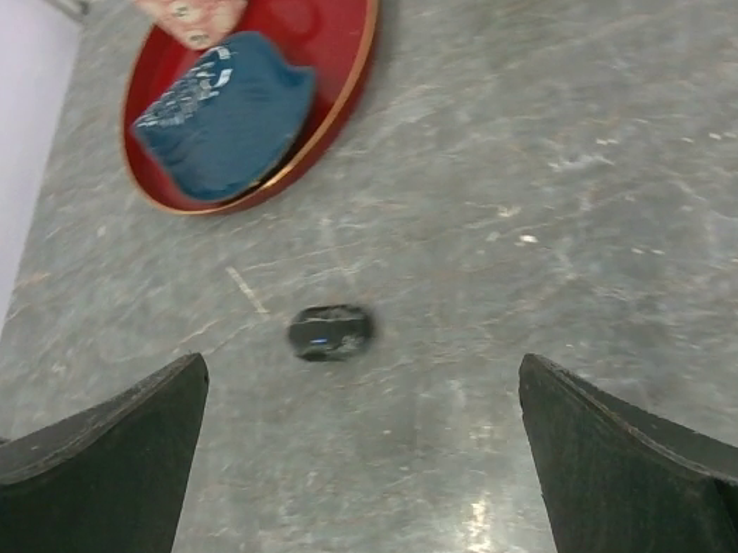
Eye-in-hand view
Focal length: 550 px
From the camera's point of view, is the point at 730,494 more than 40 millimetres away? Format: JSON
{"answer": true}

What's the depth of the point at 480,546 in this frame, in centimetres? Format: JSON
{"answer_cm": 31.5}

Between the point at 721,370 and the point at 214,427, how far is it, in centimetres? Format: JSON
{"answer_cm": 35.1}

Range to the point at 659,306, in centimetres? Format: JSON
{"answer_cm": 30.3}

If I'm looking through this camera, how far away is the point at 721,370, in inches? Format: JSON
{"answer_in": 11.0}

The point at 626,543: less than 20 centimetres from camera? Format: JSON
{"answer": true}

